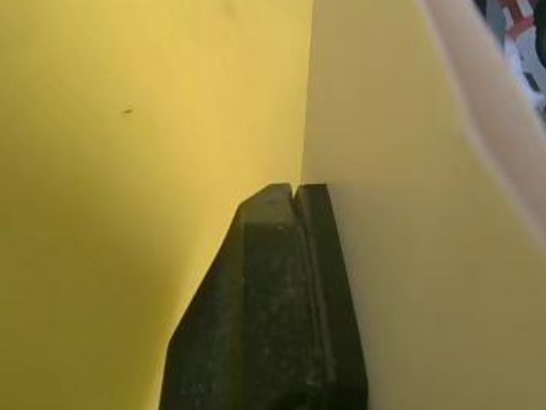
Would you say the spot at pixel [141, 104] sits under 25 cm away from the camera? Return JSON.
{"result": true}
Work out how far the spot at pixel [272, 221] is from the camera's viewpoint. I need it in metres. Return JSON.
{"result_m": 0.072}
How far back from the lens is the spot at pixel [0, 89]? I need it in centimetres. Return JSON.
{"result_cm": 11.9}
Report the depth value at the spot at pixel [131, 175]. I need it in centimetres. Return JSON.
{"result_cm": 13.8}
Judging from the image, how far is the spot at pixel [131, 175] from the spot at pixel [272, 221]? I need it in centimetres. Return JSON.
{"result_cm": 7.3}
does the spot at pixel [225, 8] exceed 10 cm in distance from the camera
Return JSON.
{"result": true}
